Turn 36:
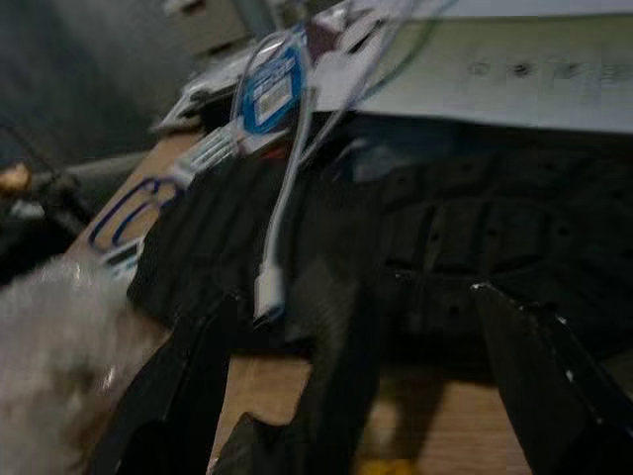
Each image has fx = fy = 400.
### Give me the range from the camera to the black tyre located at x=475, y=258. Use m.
0.147

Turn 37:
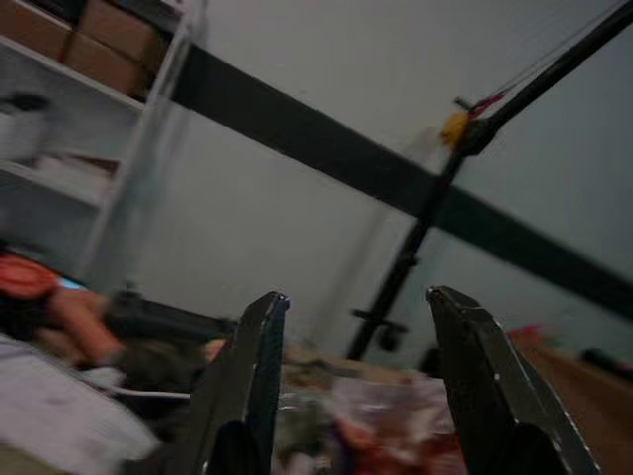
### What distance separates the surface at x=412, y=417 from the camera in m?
0.350

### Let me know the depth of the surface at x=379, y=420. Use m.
0.344

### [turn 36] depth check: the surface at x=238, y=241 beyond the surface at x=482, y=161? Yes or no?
Yes

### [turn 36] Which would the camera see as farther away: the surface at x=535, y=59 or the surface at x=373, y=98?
surface at x=373, y=98

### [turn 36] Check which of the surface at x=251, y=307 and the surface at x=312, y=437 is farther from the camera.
surface at x=251, y=307

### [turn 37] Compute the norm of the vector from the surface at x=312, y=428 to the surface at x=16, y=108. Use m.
1.267

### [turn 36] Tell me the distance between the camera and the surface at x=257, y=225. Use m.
0.225

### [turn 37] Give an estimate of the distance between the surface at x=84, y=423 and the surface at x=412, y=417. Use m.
0.256

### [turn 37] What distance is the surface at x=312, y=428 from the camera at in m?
0.356

